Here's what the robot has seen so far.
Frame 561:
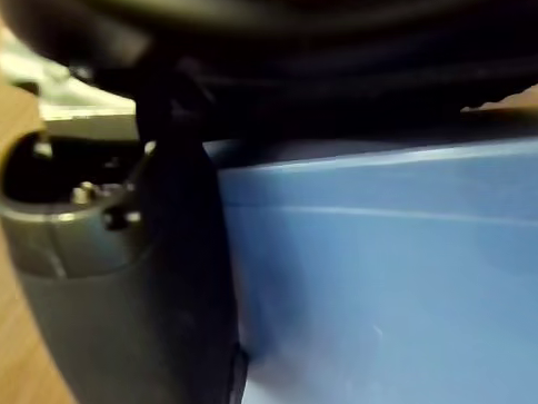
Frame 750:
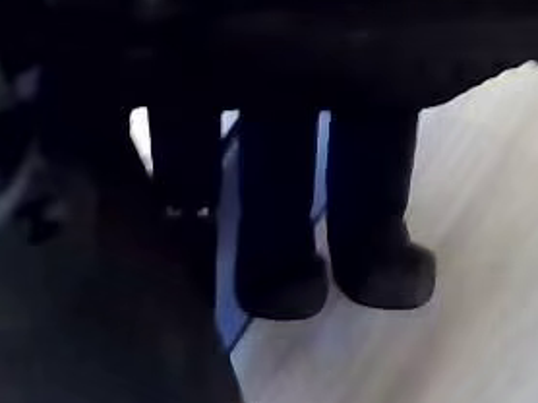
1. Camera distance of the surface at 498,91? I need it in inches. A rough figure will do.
6 in
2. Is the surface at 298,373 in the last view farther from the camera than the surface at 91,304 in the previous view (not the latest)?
yes
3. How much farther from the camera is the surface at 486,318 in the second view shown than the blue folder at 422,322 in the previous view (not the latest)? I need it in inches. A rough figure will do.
2 in
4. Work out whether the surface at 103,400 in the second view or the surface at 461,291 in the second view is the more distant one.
the surface at 461,291 in the second view
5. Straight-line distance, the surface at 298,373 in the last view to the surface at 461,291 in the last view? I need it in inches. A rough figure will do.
2 in
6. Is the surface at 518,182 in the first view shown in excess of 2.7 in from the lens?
no
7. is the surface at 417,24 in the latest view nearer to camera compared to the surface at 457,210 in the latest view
yes
